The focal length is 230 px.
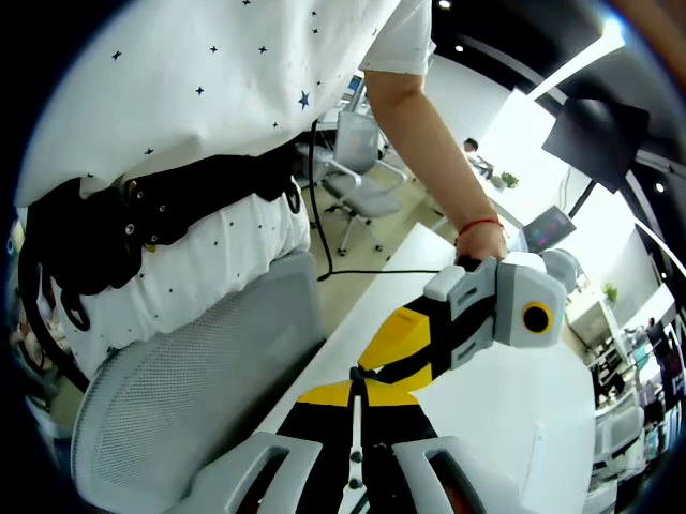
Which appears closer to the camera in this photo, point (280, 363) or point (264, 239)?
point (264, 239)

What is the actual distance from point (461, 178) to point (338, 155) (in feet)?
4.39

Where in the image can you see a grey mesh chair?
(194, 397)

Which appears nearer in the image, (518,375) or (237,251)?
(237,251)

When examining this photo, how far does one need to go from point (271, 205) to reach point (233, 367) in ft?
0.61

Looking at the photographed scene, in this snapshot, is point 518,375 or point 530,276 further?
point 518,375

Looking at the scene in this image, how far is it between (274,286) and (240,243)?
10.3cm

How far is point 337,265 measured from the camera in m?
1.53

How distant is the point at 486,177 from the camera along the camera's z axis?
7.918 feet

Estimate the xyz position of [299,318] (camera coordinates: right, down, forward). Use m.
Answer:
(-0.073, 0.059, 0.296)

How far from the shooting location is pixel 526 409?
14.50 inches

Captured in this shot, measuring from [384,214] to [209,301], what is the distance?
1399mm

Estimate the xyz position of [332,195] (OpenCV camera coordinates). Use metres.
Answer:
(-0.141, -0.530, 1.461)

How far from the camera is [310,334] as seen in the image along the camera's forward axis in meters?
0.33

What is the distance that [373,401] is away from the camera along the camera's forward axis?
0.08 meters

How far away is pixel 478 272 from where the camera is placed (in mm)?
122

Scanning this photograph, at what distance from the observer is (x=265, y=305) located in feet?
0.79

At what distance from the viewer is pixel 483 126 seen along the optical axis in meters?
2.71
